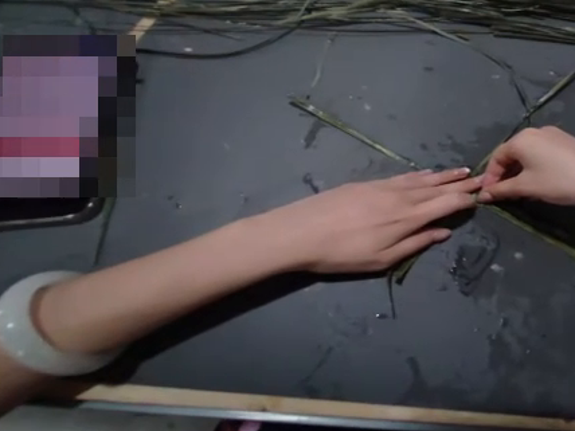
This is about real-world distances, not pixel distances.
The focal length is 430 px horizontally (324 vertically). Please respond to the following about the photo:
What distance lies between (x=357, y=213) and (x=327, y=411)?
0.147 m

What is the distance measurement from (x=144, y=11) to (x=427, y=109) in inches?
11.45

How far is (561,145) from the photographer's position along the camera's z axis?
0.224 m

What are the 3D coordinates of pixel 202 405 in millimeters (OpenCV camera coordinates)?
(-37, 134, 299)

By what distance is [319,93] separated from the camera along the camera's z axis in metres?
0.369

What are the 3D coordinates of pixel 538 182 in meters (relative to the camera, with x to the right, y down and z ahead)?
(0.152, -0.023, 0.236)

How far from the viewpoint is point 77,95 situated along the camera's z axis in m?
0.376

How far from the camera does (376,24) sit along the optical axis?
0.393 meters

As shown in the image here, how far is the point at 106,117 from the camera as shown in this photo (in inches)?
15.70

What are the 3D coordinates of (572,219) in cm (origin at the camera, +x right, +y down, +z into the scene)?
(21.0, 1.2, 28.3)

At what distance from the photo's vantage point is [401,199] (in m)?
0.280

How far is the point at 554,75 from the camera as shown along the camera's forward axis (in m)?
0.334

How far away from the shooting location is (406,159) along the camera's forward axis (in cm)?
33.0

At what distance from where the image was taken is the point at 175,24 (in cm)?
42.7

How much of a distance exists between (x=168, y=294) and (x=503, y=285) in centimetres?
19.8
